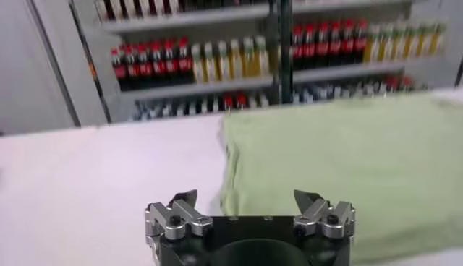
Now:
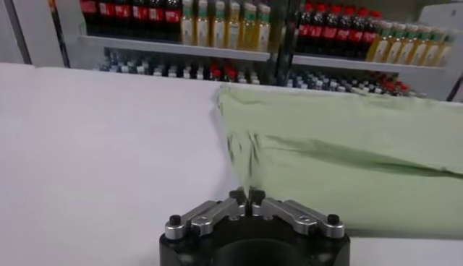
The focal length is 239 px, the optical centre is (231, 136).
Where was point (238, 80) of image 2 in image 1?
[249, 104]
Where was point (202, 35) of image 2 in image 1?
[212, 73]
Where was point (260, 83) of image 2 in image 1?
[268, 103]
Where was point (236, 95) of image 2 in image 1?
[236, 120]
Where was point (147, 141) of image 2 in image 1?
[177, 162]
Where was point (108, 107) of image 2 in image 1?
[148, 145]
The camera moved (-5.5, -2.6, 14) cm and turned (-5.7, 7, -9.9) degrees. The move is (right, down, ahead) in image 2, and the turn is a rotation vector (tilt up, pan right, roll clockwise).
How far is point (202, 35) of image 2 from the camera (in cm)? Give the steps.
Same point in image 1: (212, 73)
Lens distortion: small
Without the rotation = (212, 73) rotated by (5.7, -7, 9.9) degrees = (195, 41)
Parallax in x = 195 - 202 = -7 px, too small to triangulate
Depth ≈ 111.8 cm
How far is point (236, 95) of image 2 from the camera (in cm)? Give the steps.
Same point in image 1: (236, 120)
Lens distortion: small
Without the rotation = (236, 120) rotated by (5.7, -7, 9.9) degrees = (212, 94)
Parallax in x = 212 - 236 = -24 px
Pixels from centre = 212 - 231 = -19 px
Depth = (focal length * move right - pixels from centre * move ahead) / parallax = (239 * (-5.5) - (-19) * 14) / (-24) = (-1314.5 - (-266)) / (-24) = -1048.5 / (-24) = 43.7 cm
